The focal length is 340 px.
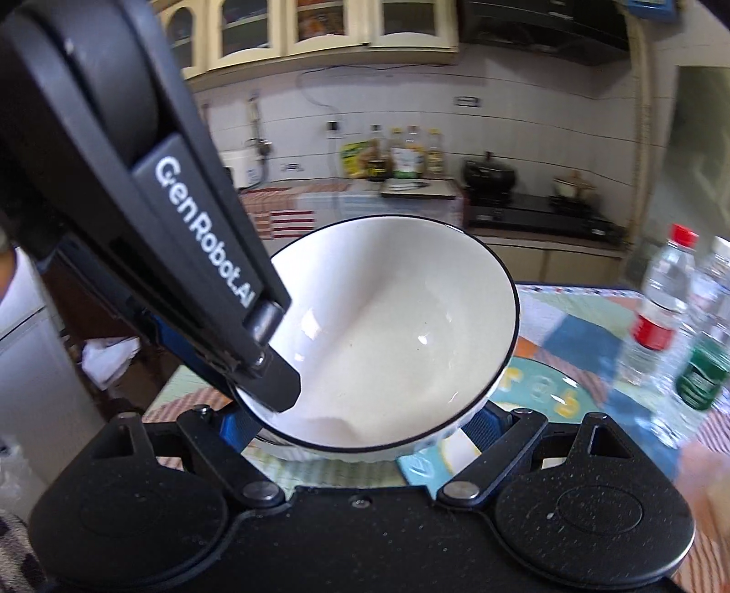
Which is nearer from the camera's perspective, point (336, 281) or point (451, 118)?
point (336, 281)

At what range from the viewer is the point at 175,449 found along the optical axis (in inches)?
3.12

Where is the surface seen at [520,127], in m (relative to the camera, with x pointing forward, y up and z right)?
(1.319, 0.906, 0.772)

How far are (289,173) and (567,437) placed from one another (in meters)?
1.761

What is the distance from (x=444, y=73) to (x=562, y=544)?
1.720 meters

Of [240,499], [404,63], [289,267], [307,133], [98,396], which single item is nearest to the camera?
[240,499]

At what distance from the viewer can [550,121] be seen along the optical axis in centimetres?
126.8

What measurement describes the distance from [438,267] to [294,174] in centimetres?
166.1

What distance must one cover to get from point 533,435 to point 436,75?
1680 mm

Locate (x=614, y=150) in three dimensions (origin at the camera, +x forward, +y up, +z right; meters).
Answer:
(1.108, 0.766, 1.179)

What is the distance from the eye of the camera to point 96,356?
990 millimetres

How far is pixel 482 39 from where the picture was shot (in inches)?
42.40

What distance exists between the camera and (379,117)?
1.411 m

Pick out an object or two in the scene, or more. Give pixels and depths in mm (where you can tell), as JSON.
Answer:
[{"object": "blue egg plate", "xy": [543, 397], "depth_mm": 299}, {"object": "large bowl", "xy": [397, 333]}]

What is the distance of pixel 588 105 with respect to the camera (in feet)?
3.835

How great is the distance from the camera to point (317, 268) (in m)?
0.168

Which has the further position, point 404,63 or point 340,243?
point 404,63

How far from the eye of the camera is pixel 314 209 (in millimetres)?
1261
